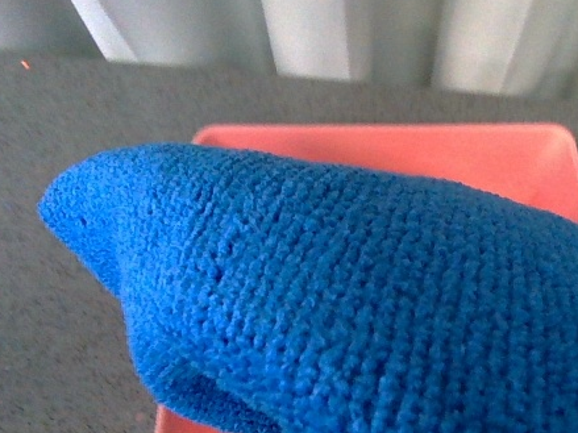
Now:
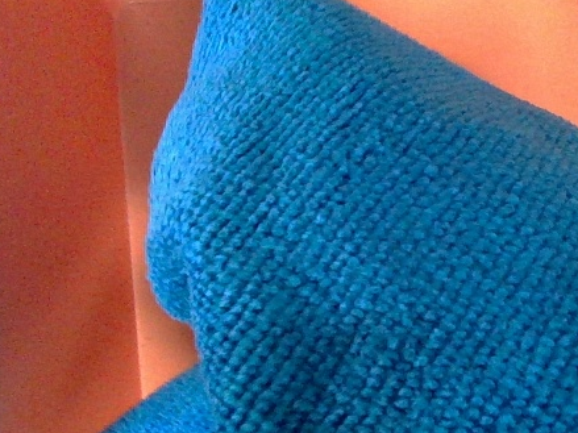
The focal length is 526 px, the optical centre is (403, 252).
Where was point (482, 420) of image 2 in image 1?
moved
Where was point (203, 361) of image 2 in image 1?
moved
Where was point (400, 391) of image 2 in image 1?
moved
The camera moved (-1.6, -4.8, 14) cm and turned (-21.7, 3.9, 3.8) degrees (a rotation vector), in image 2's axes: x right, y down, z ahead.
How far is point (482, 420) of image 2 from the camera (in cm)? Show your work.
Match in image 1: it moved, so can't triangulate
Depth by eye ≈ 6.3 cm
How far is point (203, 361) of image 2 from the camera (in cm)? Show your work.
Match in image 1: it moved, so can't triangulate
Depth by eye ≈ 6.7 cm
